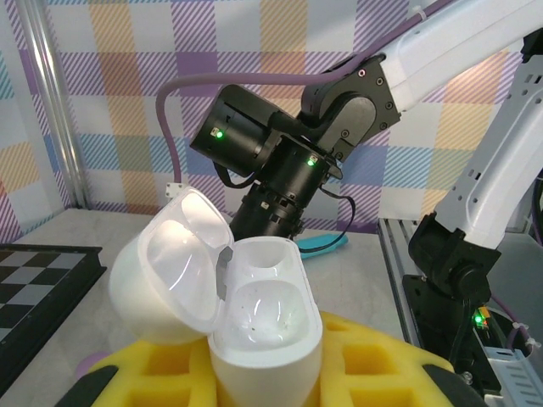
Operator: What is the distance between the camera and the spot at (495, 382)?
Options: 36.1 cm | 16.8 cm
Robot: 36.1 cm
Operator: Find the distance between the case located at (254, 314) and the camera.
Options: 11.6 cm | 6.3 cm | 3.4 cm | 21.4 cm
Robot: 6.3 cm
Operator: is the camera less than 52 cm away from the spot at (51, 65)
Options: Yes | No
Robot: No
Operator: which one closer to camera, the spot at (96, 121) or the spot at (151, 236)?
Options: the spot at (151, 236) | the spot at (96, 121)
Robot: the spot at (151, 236)
Operator: What depth does the camera see the spot at (326, 270) at?
Options: 56.4 cm | 99.8 cm
Robot: 56.4 cm
